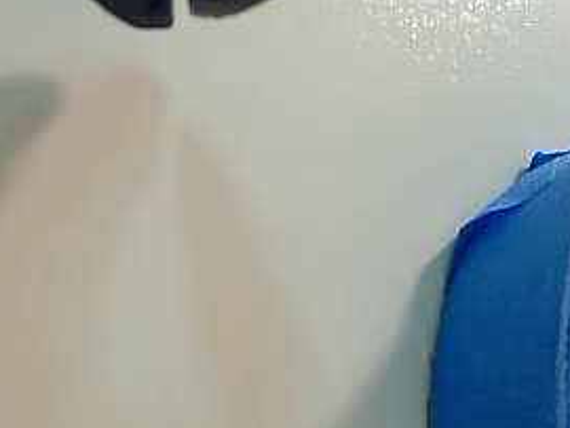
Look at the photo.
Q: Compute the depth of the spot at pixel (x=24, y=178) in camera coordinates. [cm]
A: 13.6 centimeters
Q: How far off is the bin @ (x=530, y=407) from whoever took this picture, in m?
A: 0.157 meters
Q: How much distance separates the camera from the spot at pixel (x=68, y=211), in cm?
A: 13.8 centimeters
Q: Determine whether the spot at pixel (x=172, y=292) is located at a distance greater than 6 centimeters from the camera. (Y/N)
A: Y
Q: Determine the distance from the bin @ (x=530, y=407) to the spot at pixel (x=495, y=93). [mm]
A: 33 millimeters
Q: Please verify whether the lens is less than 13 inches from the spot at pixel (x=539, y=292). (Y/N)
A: Y
